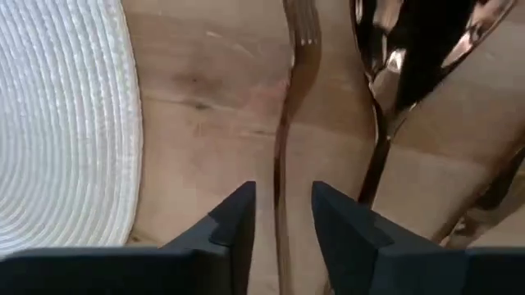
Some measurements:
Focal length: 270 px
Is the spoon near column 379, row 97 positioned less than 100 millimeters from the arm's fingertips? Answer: Yes
